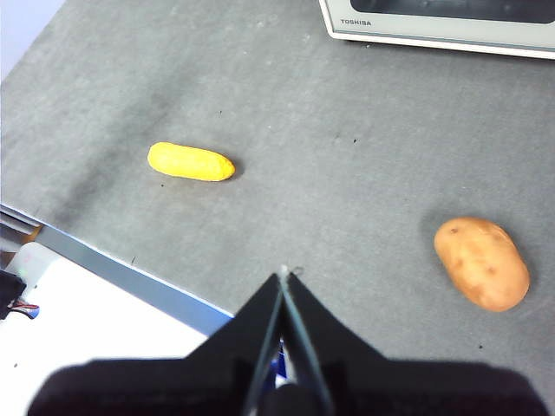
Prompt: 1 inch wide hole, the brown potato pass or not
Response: no

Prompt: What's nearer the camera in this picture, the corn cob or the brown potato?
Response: the brown potato

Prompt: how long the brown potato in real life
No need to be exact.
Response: approx. 4 inches

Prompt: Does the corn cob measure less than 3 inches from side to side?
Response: yes

